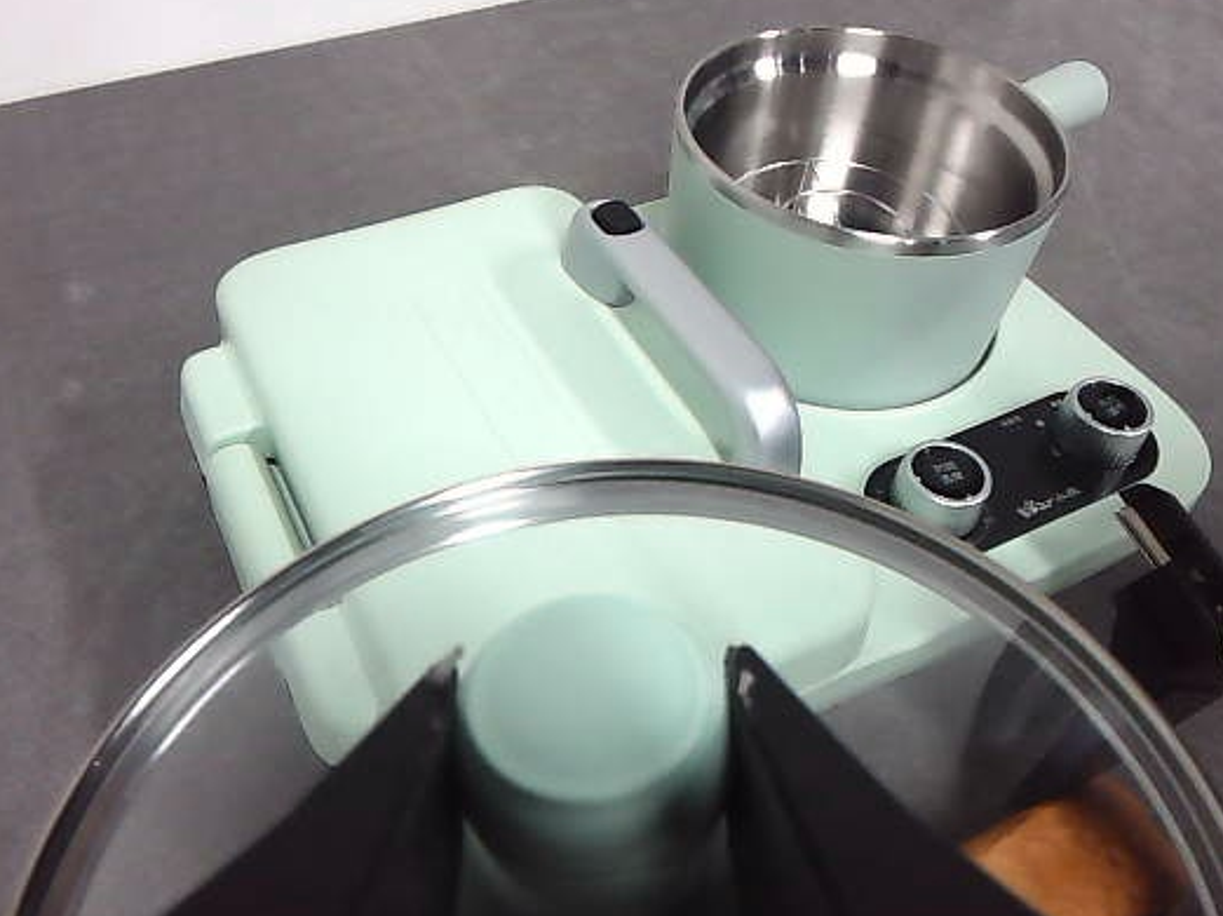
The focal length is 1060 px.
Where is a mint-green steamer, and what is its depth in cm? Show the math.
Pixel: (860, 271)
Endpoints: (672, 157), (1024, 275)
Apparent span = sqrt((1024 - 672)**2 + (275 - 157)**2) = 371 px
True span ~ 14.3 cm
Depth = focal length * true span / apparent span = 1060 * 14.3 / 371 = 40.9 cm
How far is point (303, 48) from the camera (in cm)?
72.3
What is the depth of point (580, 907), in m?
0.108
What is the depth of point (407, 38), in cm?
73.7
